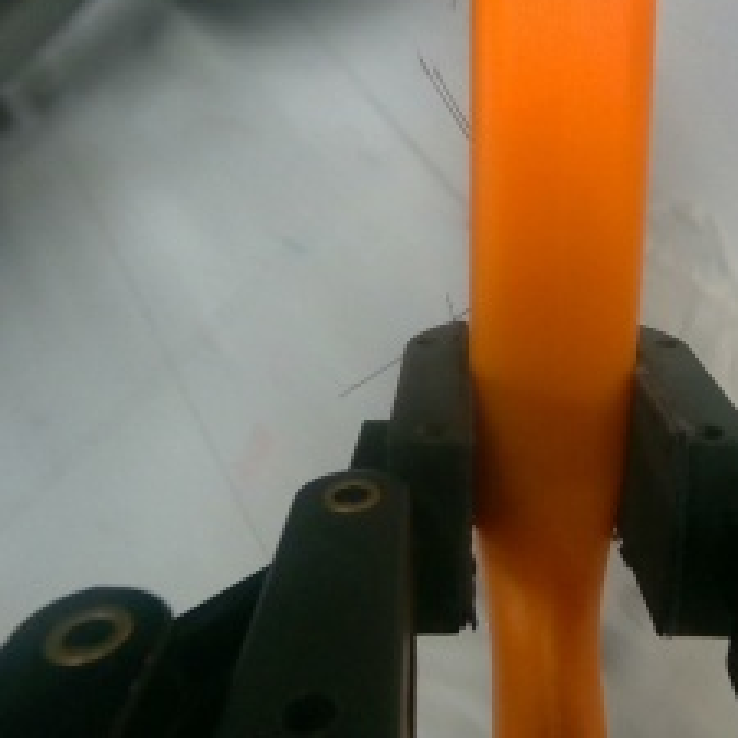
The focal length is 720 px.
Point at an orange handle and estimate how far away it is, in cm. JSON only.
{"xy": [562, 1], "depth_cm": 8.0}
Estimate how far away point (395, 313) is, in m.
0.18
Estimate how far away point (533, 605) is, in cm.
9.6
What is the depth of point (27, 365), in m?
0.22
